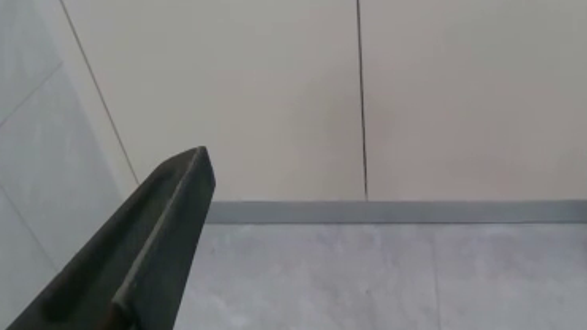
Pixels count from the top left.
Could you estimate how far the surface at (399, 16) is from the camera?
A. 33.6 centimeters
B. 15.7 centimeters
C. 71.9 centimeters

C

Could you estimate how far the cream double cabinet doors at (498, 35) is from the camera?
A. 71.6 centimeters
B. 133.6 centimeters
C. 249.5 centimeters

A

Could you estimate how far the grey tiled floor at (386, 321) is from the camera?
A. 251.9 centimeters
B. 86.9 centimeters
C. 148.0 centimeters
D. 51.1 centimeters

B

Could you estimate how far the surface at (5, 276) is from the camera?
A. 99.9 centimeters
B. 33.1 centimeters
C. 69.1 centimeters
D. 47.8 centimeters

C

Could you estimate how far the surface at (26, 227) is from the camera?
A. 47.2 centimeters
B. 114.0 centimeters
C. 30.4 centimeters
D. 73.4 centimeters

D

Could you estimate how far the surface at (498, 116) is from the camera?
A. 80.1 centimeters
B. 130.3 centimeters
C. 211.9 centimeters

A

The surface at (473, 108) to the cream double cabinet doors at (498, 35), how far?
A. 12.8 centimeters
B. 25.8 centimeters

A

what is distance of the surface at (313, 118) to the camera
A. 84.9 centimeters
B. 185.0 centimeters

A

